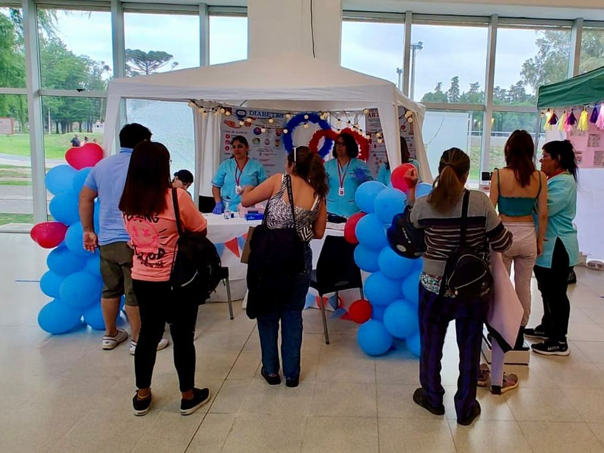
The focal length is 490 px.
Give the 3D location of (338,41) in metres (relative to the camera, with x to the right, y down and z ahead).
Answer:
(0.46, -2.37, 6.21)

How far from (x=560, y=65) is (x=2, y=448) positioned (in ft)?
26.0

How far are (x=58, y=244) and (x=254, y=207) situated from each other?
1.55 metres

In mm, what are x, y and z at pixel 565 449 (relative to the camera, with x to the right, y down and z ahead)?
(1129, 957, 2080)

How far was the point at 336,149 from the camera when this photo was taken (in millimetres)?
4336

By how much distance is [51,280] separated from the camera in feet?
10.8

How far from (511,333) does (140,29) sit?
6669 mm

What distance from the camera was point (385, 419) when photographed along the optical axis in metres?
2.29

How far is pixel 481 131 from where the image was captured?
23.9ft

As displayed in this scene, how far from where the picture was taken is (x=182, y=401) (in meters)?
2.32

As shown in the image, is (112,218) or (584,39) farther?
(584,39)

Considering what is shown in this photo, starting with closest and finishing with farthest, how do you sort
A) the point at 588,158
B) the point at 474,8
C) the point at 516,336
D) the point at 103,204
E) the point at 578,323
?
the point at 516,336 < the point at 103,204 < the point at 578,323 < the point at 588,158 < the point at 474,8

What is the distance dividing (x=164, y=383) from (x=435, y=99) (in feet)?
19.7

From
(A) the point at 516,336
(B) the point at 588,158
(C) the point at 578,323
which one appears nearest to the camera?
(A) the point at 516,336

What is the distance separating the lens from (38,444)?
2070 millimetres

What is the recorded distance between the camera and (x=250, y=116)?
17.4 ft

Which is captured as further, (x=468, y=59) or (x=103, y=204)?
(x=468, y=59)

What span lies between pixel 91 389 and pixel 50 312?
91 cm

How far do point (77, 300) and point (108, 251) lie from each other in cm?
53

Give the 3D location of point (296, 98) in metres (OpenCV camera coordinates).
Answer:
(-0.04, -0.98, 3.71)

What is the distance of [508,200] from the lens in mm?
2650

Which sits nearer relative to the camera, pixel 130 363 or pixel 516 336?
pixel 516 336

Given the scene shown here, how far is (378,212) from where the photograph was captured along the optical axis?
281 centimetres
